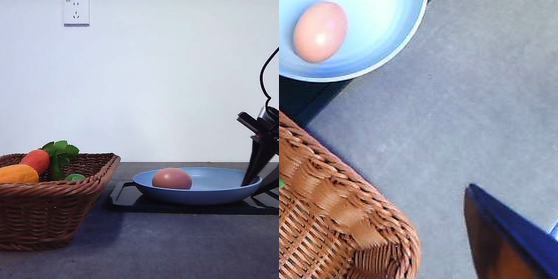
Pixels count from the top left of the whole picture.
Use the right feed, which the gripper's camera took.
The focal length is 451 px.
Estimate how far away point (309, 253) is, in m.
0.371
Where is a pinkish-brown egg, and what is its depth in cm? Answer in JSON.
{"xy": [320, 32], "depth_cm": 39.4}
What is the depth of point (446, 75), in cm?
43.6
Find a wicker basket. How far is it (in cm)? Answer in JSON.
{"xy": [335, 199], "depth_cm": 35.6}
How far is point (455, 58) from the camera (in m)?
0.443
